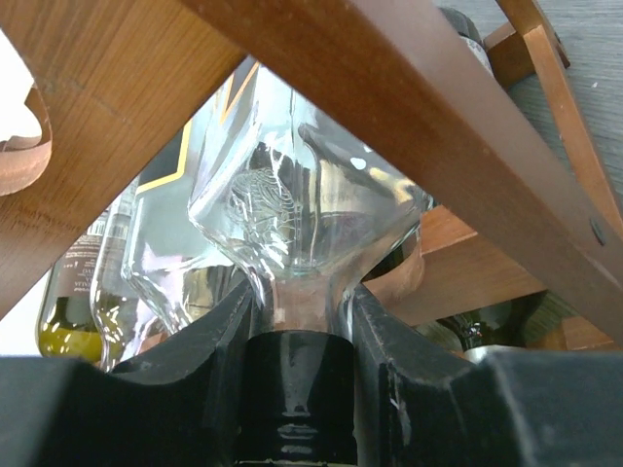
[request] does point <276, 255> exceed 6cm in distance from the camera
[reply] Yep.
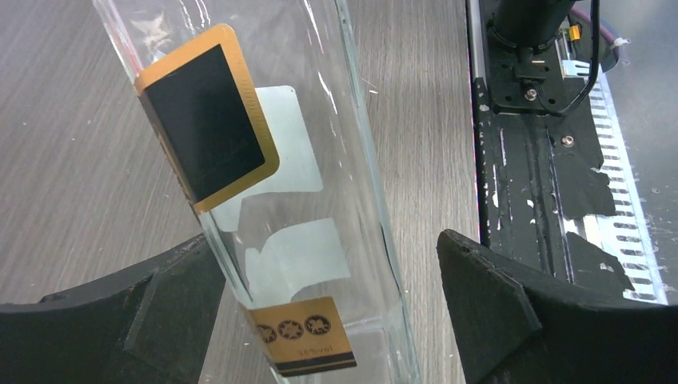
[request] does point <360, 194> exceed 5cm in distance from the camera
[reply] Yep.
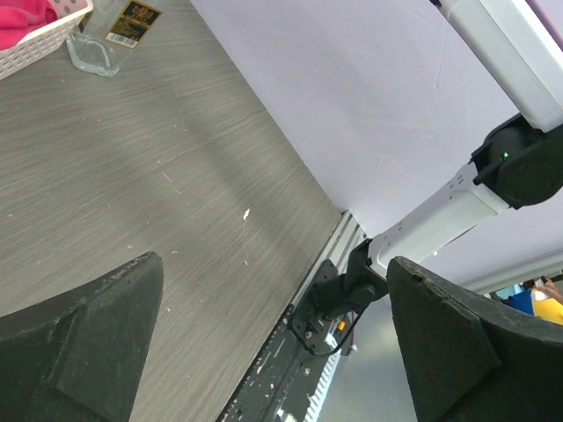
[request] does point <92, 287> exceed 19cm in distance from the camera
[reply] Nope.
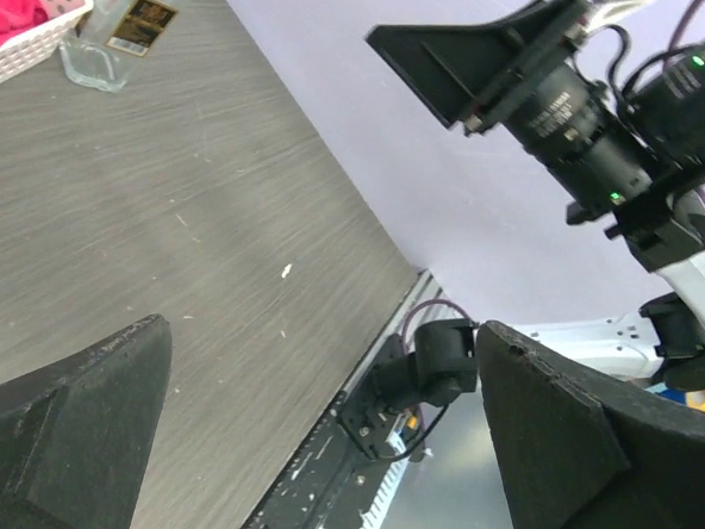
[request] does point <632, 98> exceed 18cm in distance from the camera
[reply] Yep.
